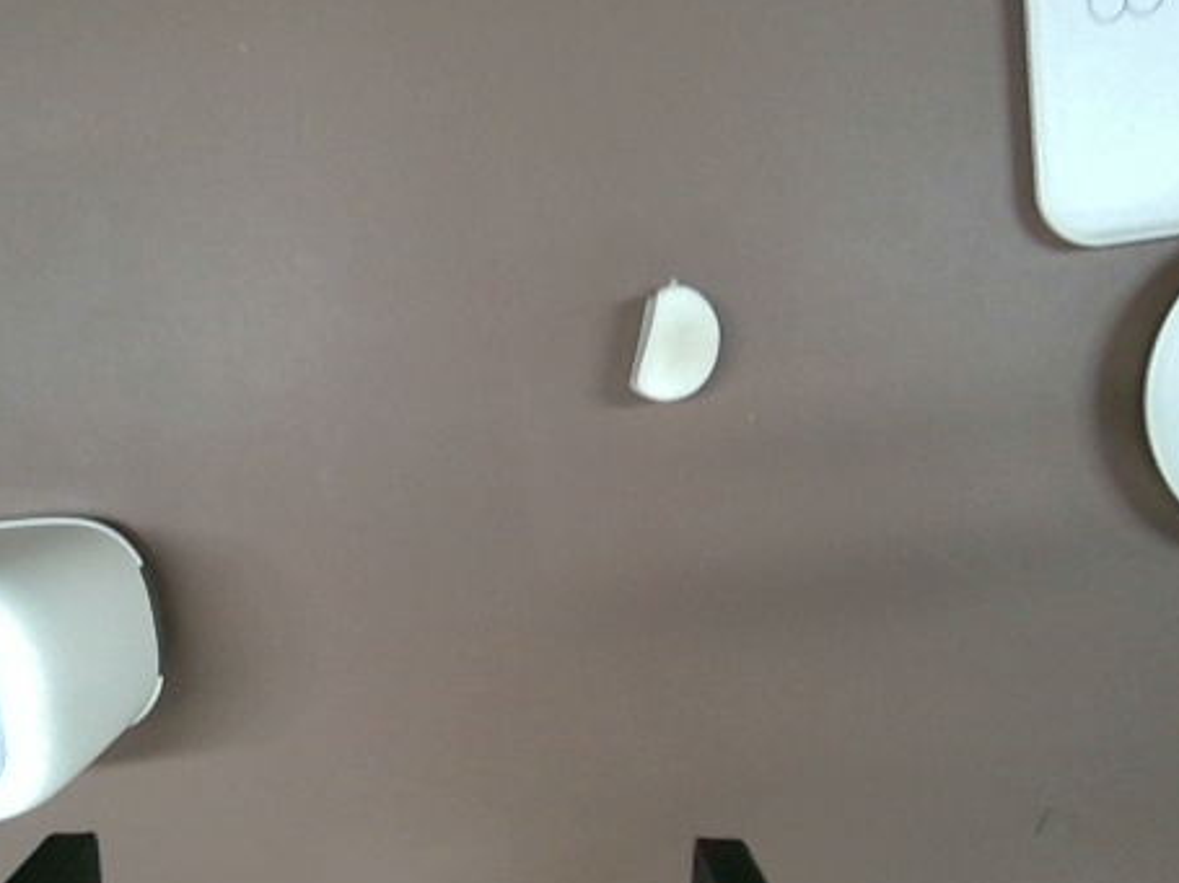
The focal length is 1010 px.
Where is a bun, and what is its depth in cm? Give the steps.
Location: (675, 345)
Endpoints: (665, 402), (691, 289)
Size in pixels = sqrt((691 - 665)^2 + (402 - 289)^2) = 116 px
Actual size ≈ 6.4 cm
Distance from the camera = focal length * actual size / size in pixels = 1010 * 6.4 / 116 = 55.7 cm
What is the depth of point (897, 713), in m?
0.618
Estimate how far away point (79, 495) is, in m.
0.615
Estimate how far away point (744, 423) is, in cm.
59.7
